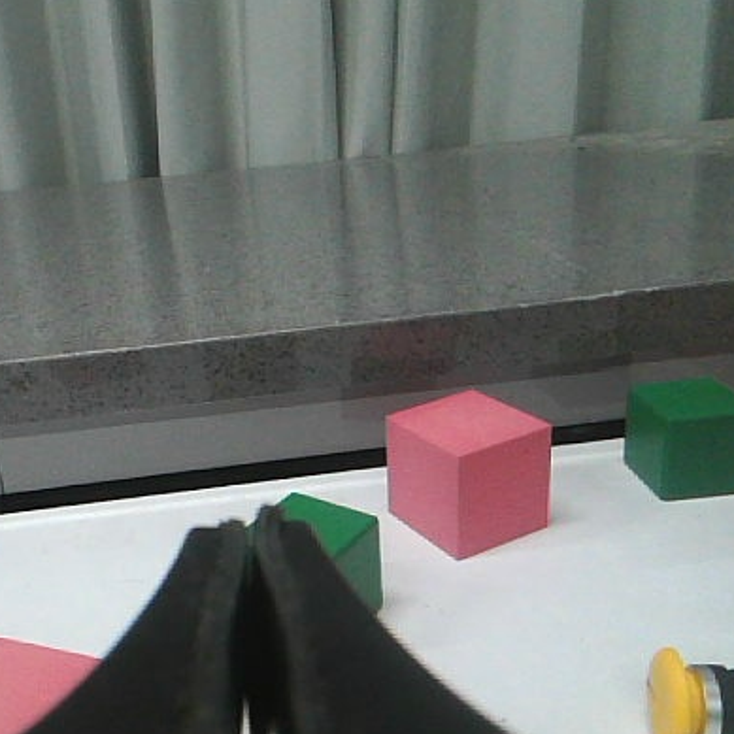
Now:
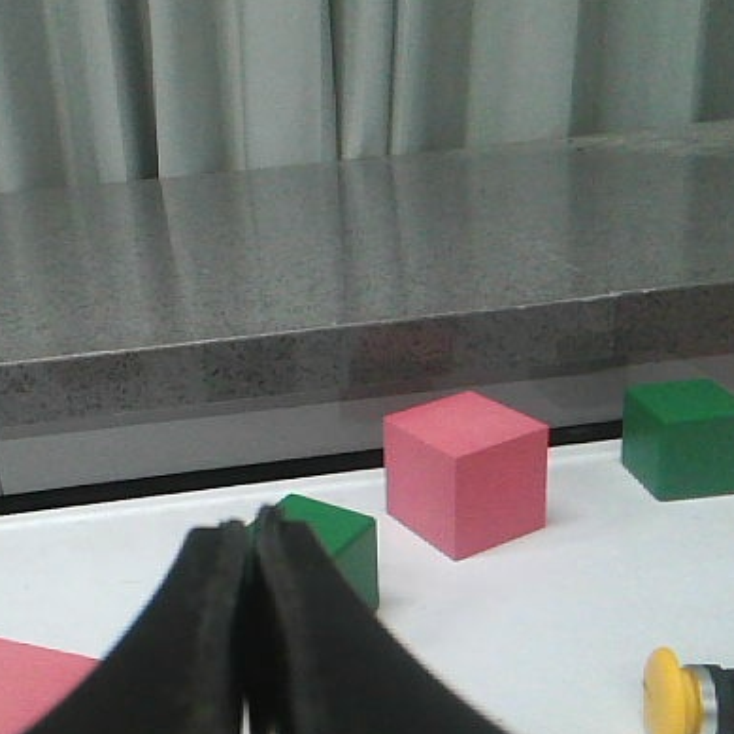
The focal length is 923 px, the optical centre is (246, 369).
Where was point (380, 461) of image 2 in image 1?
[382, 460]
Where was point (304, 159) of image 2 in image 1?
[306, 158]
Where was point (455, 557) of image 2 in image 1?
[458, 557]
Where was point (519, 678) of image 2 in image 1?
[523, 678]
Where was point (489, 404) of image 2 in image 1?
[491, 403]
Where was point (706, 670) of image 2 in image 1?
[711, 671]
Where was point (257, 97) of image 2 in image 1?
[259, 95]
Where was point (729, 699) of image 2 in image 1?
[733, 699]
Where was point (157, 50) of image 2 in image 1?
[159, 47]
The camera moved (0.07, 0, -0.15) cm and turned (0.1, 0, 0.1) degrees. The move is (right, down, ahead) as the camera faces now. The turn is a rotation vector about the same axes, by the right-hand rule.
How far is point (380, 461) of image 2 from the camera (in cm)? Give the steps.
In image 1: (382, 460)
Lens distortion: small
Without the rotation = (382, 460) rotated by (-0.1, 0, -0.1) degrees = (382, 461)
Parallax in x = 382 - 380 = 2 px, too small to triangulate
Depth ≈ 57.5 cm
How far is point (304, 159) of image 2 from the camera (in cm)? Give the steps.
In image 1: (306, 158)
Lens distortion: small
Without the rotation = (306, 158) rotated by (-0.1, 0, -0.1) degrees = (306, 160)
Parallax in x = 306 - 304 = 2 px, too small to triangulate
Depth ≈ 114.2 cm
